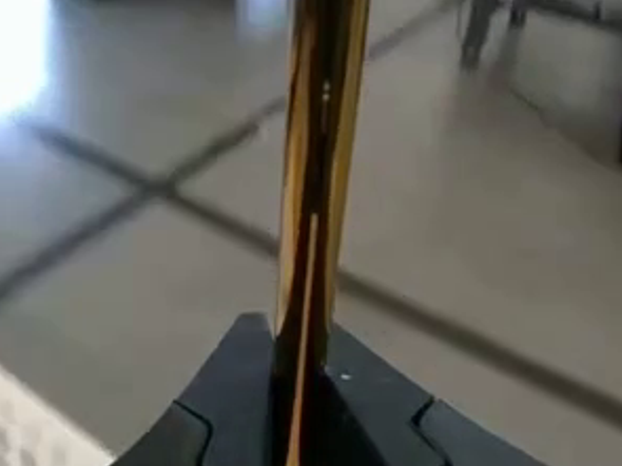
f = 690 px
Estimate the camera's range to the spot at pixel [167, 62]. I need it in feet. ~9.4 ft.
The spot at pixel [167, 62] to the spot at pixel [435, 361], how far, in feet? ~6.0 ft.
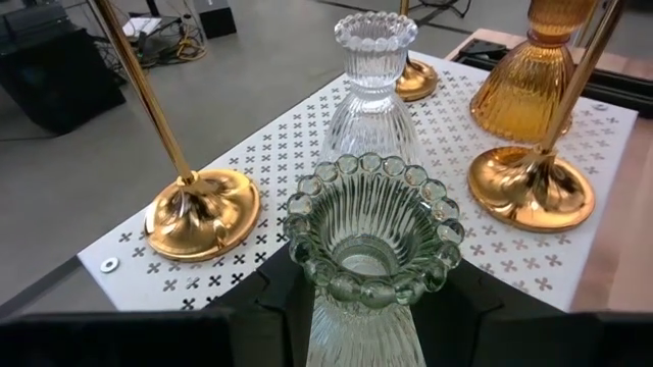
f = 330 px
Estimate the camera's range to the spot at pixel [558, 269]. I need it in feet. ~0.5 ft.
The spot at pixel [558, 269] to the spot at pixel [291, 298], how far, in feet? ~0.5 ft.
